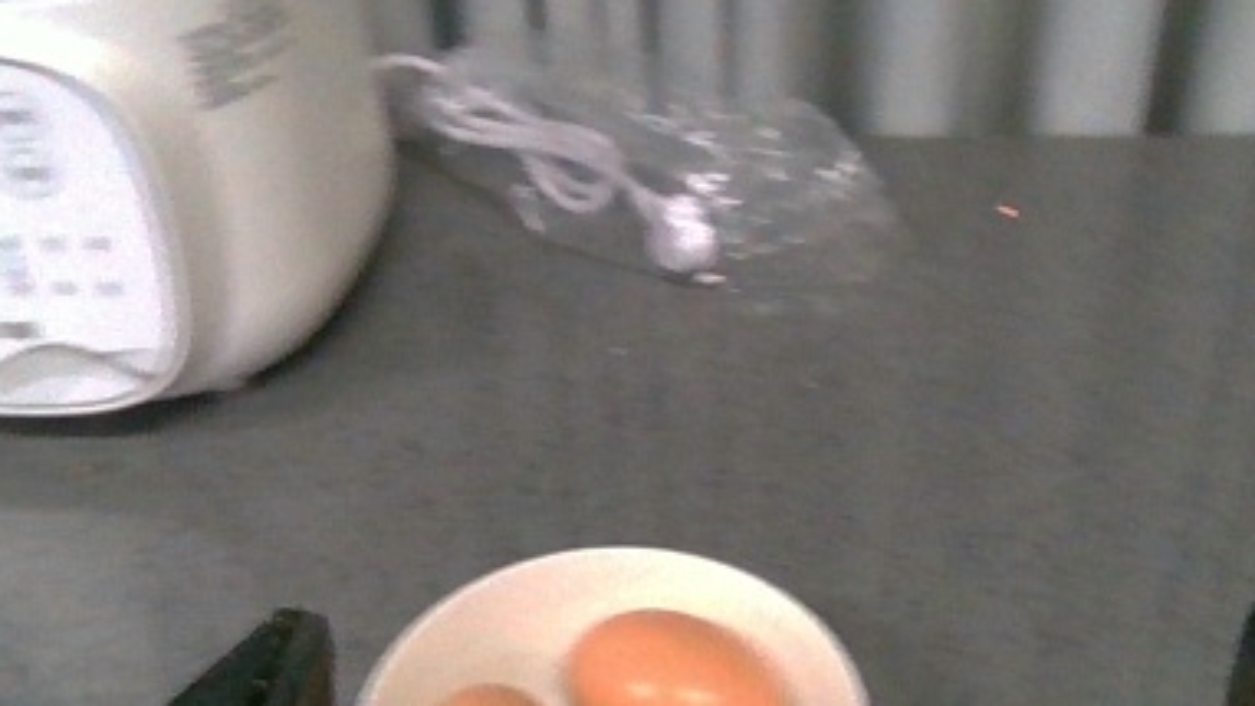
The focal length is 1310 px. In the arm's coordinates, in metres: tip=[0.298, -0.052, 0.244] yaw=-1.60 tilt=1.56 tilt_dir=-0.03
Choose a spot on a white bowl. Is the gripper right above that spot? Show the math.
White bowl: at (510, 625)
Spot straight below the gripper: below the image
Offset right in the image: about -0.053 m
Offset up in the image: about 0.185 m
Image right, in the arm's axes = (cos(yaw), sin(yaw)) = (cos(-1.60), sin(-1.60)) = (-0.029, -1.000)
Image up, in the arm's axes = (-sin(yaw), cos(yaw)) = (1.000, -0.029)
Move = offset right * image right + offset up * image up = -0.053 * (-0.029, -1.000) + 0.185 * (1.000, -0.029) = (0.187, 0.048) m
New position = tip + move = (0.298, -0.052) + (0.187, 0.048) = (0.485, -0.004) m
Length of the move = sqrt(0.187^2 + 0.048^2) = 0.193 m
Lined up (within 0.02 m)? 0.193 >= 0.02, so no
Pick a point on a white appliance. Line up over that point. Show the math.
White appliance: at (44, 142)
Spot straight below the gripper: below the image
Offset right in the image: about -0.199 m
Offset up in the image: about 0.299 m
Image right, in the arm's axes = (cos(yaw), sin(yaw)) = (cos(-1.60), sin(-1.60)) = (-0.029, -1.000)
Image up, in the arm's axes = (-sin(yaw), cos(yaw)) = (1.000, -0.029)
Move = offset right * image right + offset up * image up = -0.199 * (-0.029, -1.000) + 0.299 * (1.000, -0.029) = (0.305, 0.190) m
New position = tip + move = (0.298, -0.052) + (0.305, 0.190) = (0.603, 0.138) m
Length of the move = sqrt(0.305^2 + 0.190^2) = 0.359 m
Already lined up (within 0.02 m)? 0.359 >= 0.02, so no
